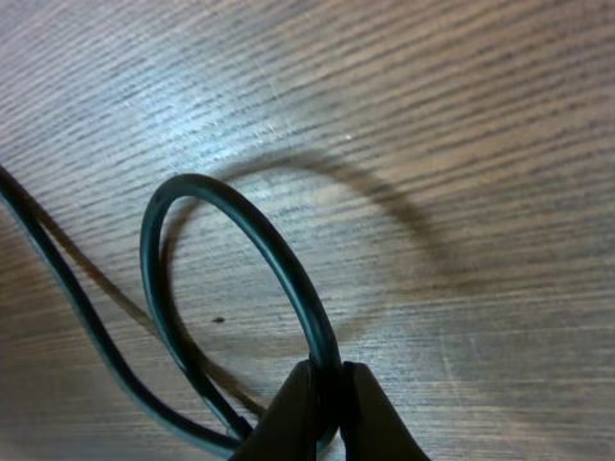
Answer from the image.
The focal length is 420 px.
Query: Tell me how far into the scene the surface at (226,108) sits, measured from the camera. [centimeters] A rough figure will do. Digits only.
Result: 11
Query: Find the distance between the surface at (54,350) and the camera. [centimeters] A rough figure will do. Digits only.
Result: 18
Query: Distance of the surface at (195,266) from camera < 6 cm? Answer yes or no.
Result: no
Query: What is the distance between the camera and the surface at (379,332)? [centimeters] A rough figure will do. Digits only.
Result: 12
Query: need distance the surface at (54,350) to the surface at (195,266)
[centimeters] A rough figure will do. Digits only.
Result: 9
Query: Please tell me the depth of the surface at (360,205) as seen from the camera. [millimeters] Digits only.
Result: 107
